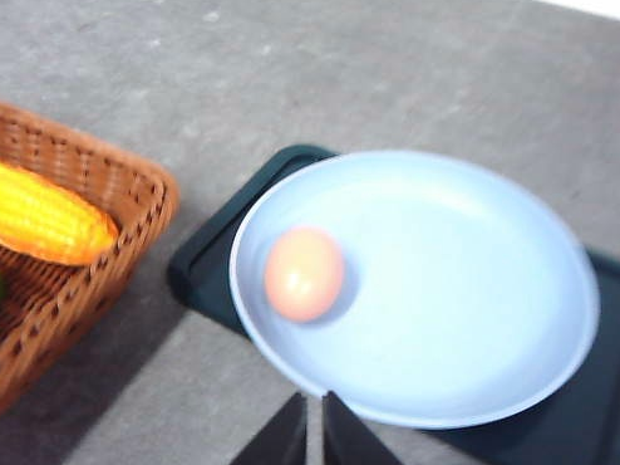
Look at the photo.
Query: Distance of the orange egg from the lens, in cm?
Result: 29.1 centimetres
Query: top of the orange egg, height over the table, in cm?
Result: 4.7 centimetres
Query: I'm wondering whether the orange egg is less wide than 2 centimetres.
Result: No
